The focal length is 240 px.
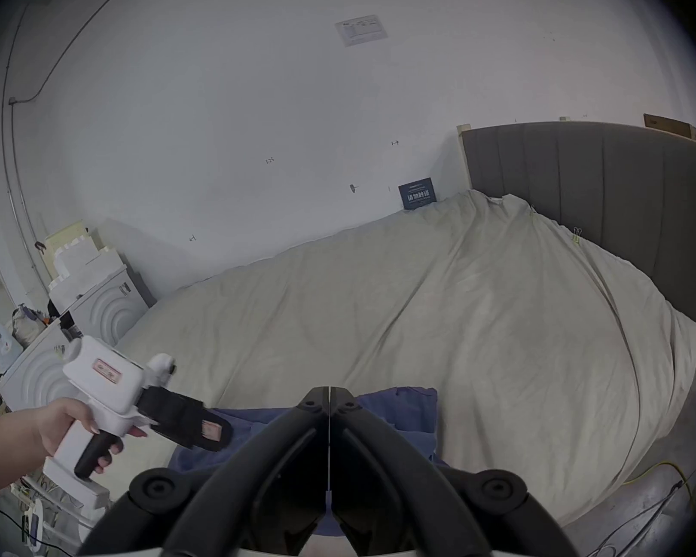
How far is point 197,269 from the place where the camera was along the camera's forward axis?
1340 millimetres

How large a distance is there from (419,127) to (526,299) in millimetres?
1005

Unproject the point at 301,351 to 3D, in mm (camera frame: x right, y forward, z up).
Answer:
(-95, 483, -151)

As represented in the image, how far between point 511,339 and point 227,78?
4.918ft

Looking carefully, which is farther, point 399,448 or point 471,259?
point 471,259

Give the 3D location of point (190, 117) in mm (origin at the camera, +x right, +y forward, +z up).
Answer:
(-816, 931, 867)

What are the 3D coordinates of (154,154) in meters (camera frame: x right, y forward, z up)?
(-1.104, 0.993, 0.737)

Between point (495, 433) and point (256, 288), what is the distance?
2.754 ft

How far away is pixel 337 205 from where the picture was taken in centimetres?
119.9

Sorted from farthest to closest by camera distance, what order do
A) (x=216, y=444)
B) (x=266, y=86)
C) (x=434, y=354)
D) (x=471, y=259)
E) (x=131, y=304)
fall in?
(x=131, y=304)
(x=266, y=86)
(x=471, y=259)
(x=434, y=354)
(x=216, y=444)

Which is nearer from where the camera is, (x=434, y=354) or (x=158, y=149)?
(x=434, y=354)

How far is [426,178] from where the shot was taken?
44.76 inches

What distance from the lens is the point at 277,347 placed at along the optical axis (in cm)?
51.8

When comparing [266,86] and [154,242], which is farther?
[154,242]

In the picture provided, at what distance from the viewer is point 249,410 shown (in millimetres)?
372

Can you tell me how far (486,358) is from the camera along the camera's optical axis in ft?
1.079

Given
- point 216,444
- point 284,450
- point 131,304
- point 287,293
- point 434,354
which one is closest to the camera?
point 284,450

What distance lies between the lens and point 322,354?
1.509ft

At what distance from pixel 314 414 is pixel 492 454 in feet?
0.911

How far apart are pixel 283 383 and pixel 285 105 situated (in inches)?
46.39

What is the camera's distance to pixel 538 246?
1.541 feet

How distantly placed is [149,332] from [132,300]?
0.639 m

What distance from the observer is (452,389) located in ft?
1.015
